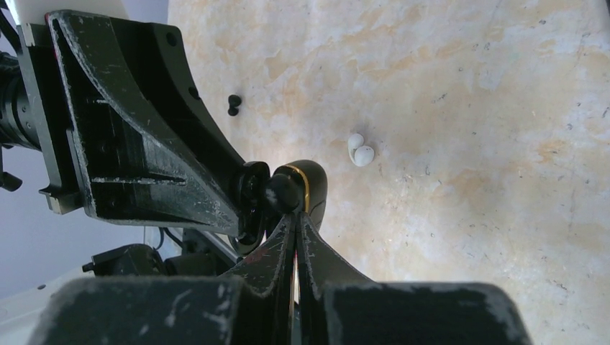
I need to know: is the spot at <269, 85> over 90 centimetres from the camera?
No
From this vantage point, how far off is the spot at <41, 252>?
57 centimetres
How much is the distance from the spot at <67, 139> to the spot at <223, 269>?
31 centimetres
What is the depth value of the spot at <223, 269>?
43 centimetres
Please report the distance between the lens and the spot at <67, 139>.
15 centimetres
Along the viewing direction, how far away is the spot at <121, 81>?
14 centimetres
